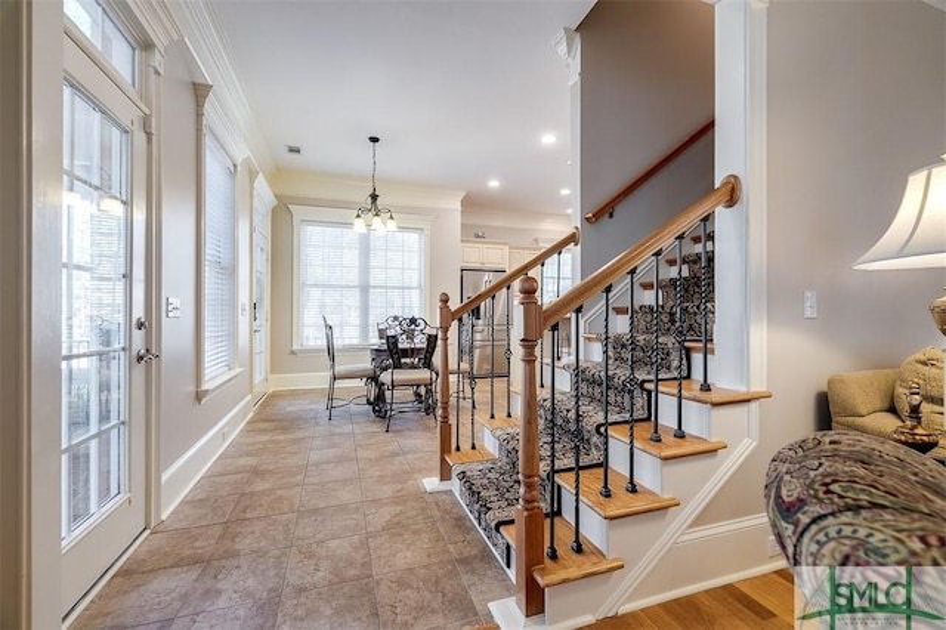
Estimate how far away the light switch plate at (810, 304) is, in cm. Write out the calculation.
Edges: (810, 290), (810, 319)
Physical size ≈ 12.9 cm
Size in pixels = 319 - 290 = 29 px
Focal length ≈ 390 px
Distance = focal length * physical size / size in pixels = 390 * 12.9 / 29 = 173.5 cm
